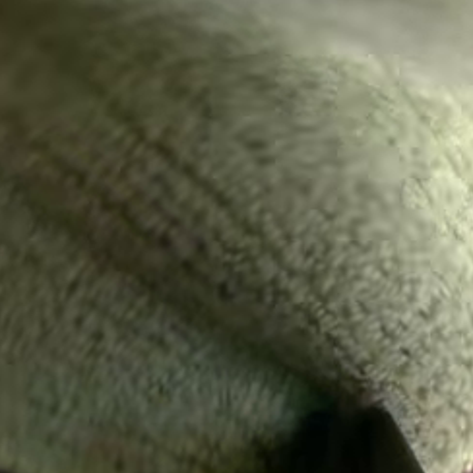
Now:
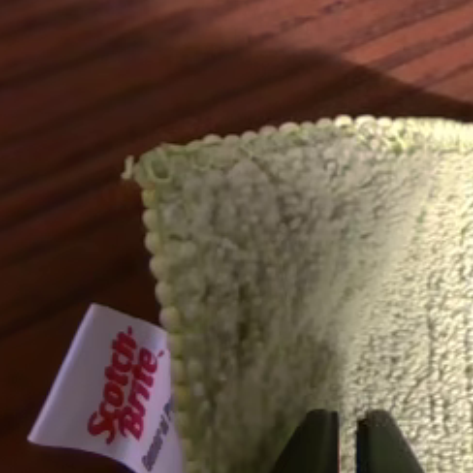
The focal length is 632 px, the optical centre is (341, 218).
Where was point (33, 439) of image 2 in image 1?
out of view
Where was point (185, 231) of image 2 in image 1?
moved
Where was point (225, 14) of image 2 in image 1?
out of view
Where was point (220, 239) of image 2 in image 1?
moved
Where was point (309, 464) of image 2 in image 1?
on the gripper
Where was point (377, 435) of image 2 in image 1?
on the gripper
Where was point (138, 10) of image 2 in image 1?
out of view
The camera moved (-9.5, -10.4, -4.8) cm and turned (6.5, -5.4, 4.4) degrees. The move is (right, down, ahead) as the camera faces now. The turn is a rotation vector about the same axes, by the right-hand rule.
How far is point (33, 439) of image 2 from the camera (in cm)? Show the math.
In image 1: out of view, so can't triangulate
Estimated depth: about 9.2 cm
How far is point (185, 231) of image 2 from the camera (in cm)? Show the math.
In image 1: it moved, so can't triangulate
Estimated depth: about 8.4 cm
